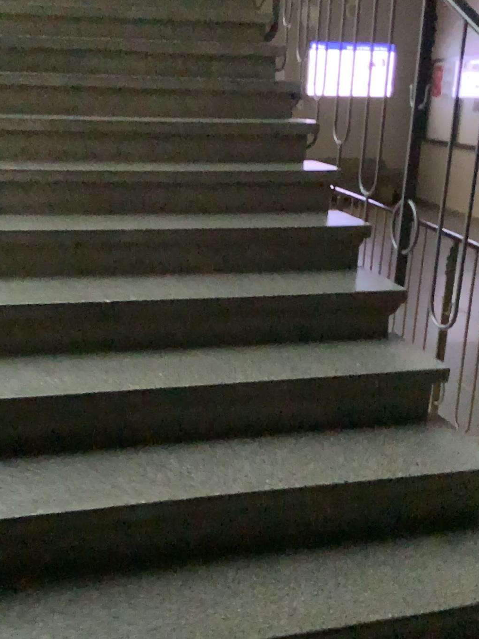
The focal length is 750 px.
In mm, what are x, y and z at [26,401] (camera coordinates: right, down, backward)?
(-554, 213, -1918)

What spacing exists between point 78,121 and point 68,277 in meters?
0.91

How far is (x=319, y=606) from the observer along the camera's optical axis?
5.25 ft

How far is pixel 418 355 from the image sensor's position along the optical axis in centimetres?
229

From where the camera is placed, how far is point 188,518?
176 cm

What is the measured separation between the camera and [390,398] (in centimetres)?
220

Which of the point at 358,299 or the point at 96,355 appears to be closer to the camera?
the point at 96,355

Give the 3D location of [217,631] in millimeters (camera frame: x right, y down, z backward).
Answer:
(-46, 638, -1520)

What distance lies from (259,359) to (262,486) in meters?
0.45

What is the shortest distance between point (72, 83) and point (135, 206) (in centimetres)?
87

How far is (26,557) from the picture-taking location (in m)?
1.69

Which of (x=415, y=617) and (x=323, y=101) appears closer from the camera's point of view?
(x=415, y=617)

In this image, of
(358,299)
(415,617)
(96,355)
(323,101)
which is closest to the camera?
(415,617)

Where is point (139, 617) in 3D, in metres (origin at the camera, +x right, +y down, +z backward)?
(-0.21, 0.62, -1.55)

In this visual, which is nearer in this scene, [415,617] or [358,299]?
[415,617]

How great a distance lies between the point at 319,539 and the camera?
1863 millimetres

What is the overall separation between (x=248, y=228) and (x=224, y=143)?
599mm

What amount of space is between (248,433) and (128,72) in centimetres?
194

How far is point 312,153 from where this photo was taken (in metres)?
3.03

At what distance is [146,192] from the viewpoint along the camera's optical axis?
2.75m

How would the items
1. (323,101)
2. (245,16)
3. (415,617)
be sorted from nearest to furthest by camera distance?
(415,617) < (323,101) < (245,16)

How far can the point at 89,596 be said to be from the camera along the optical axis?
160cm

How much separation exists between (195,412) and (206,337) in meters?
0.34
